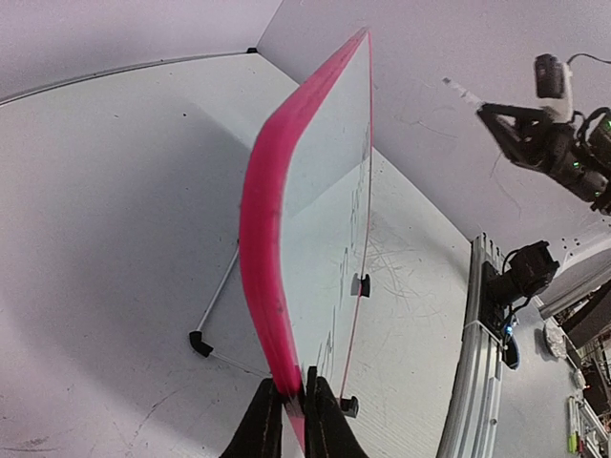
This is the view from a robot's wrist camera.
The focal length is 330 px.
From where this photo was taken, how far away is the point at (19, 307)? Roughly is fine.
Roughly 8 inches from the viewpoint.
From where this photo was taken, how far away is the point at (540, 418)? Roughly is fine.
Roughly 18 inches from the viewpoint.
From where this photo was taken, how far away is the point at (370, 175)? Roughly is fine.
Roughly 24 inches from the viewpoint.
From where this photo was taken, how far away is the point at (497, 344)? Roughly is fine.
Roughly 19 inches from the viewpoint.
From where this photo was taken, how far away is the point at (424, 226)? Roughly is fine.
Roughly 24 inches from the viewpoint.
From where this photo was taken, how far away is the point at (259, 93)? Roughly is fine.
Roughly 24 inches from the viewpoint.
